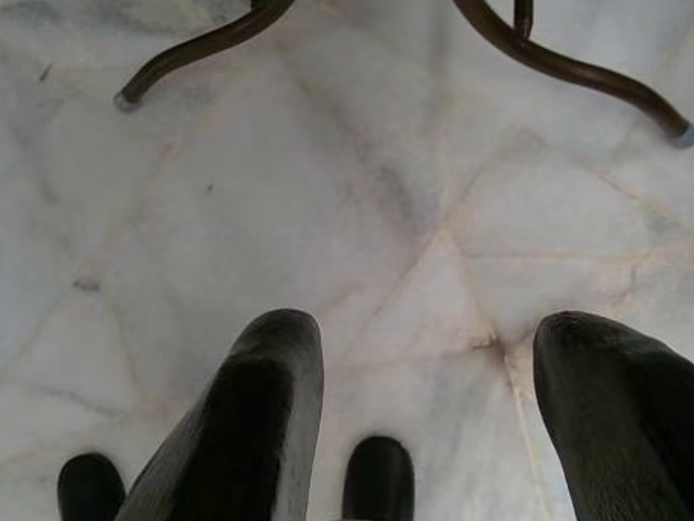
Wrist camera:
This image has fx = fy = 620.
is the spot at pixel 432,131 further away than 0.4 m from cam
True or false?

true

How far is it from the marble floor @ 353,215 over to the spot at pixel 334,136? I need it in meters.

approximately 0.101 m

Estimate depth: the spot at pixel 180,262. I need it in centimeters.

approximately 70.8 cm

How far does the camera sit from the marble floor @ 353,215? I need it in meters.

approximately 0.703 m

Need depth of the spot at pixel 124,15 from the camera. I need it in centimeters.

approximately 80.8 cm

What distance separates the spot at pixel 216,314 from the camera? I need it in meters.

approximately 0.690 m

